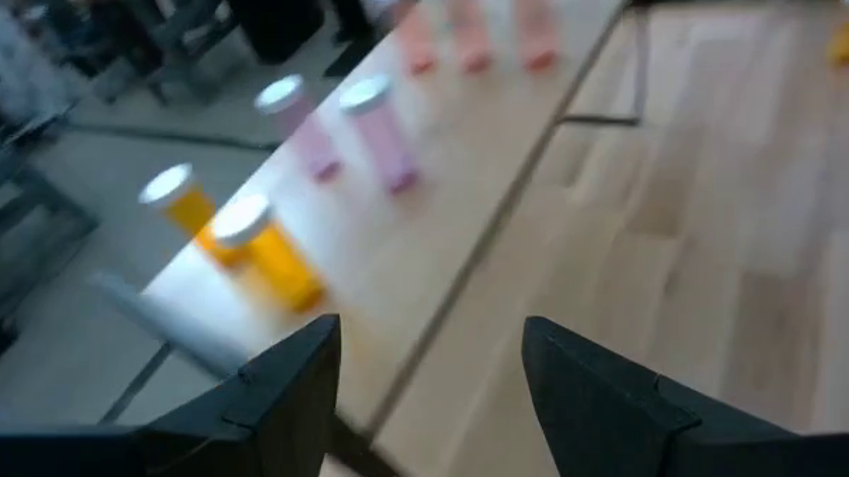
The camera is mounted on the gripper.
[request] To move the white-capped pink bottle at pixel 535,23 onto the spot of the white cap at pixel 241,220 by the shortest path, which way does it go in the image, left or right?
[reply] left
[request] To slide the white cap at pixel 241,220 toward the white-capped pink bottle at pixel 535,23, which way do I push it, left or right, from the camera's view?
[reply] right
[request] Suppose the gripper picks items starting from the bottom of the frame and working up. Which of the white cap at pixel 241,220 or the white-capped pink bottle at pixel 535,23 does it pick first?
[reply] the white cap
[request] Which side of the photo, bottom or top, should a crop start from so that the white cap at pixel 241,220 disappears before the white-capped pink bottle at pixel 535,23?
[reply] bottom
